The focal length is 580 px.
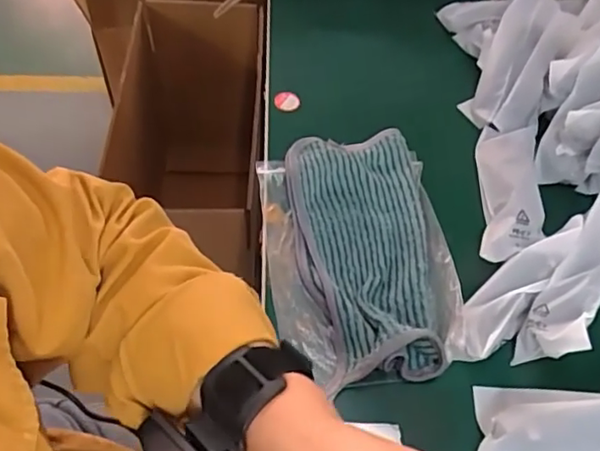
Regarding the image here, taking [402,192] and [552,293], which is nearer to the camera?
[552,293]

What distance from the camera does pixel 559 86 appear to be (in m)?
0.535

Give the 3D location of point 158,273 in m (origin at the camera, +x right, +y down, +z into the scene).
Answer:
(-0.078, 0.026, 0.321)

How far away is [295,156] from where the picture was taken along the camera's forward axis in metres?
0.501

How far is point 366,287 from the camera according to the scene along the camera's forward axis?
1.483 ft

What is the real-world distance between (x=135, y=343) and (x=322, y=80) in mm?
480

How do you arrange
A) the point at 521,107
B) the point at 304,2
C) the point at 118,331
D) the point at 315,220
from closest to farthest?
the point at 118,331, the point at 315,220, the point at 521,107, the point at 304,2

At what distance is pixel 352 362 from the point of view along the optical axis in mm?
416

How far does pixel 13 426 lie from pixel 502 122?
0.459 metres

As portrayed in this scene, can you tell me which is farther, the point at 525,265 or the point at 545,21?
the point at 545,21

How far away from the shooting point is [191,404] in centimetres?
30.0

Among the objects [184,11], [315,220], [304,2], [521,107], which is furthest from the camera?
[184,11]

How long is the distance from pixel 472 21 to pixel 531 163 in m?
0.191

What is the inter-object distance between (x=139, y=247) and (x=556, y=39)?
0.455 m

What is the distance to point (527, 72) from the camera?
0.551m

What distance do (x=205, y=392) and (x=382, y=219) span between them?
245 mm

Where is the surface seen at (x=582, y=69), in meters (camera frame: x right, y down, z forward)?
(0.257, -0.142, 0.531)

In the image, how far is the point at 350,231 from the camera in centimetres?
48.5

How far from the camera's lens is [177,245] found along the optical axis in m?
0.338

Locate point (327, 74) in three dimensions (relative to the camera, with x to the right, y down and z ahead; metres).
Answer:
(0.033, -0.183, 0.704)

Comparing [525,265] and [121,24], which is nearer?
[525,265]

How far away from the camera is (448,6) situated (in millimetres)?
620

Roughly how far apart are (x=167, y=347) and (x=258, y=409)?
0.229 feet
